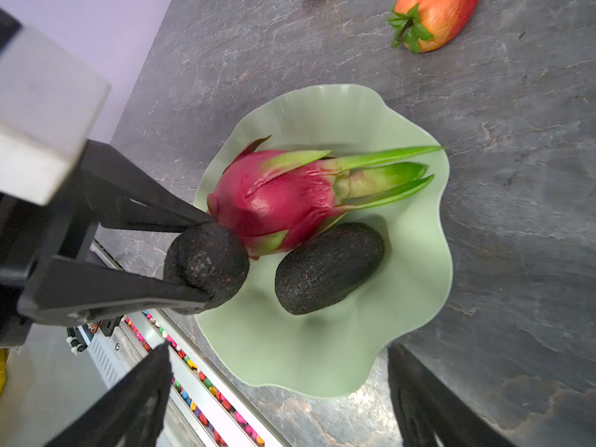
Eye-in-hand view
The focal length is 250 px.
In camera coordinates, the point at (479, 69) has a depth of 216 millimetres.
The distance between the lens and the point at (489, 241) is 186 millimetres.
How much farther the point at (125, 102) is than the point at (331, 174) from the camera: 414 millimetres.
The distance separating the point at (479, 69) and the point at (331, 174) is roughly 155 millimetres.
The 3D distance between the point at (322, 292) and the point at (125, 102) comes to 703 millimetres.
A string stretched from the point at (489, 241) to the point at (257, 401) would measure 232 millimetres.
The distance between the lens and the point at (257, 401) is 241 millimetres.
